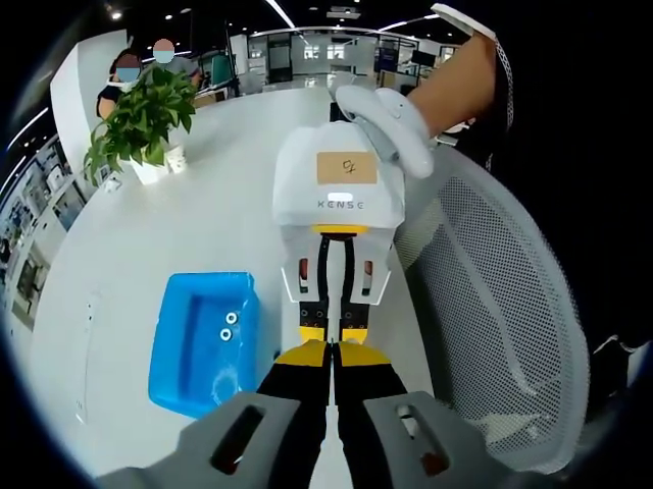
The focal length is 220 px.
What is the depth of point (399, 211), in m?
0.09
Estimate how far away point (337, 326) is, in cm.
24.1
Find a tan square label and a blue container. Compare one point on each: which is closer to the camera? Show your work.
Tan square label: at (339, 167), depth: about 8.5 cm
Blue container: at (202, 364), depth: about 19.6 cm
Compare the depths: 8.5 < 19.6
Closer to the camera: tan square label
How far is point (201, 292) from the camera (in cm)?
24.5
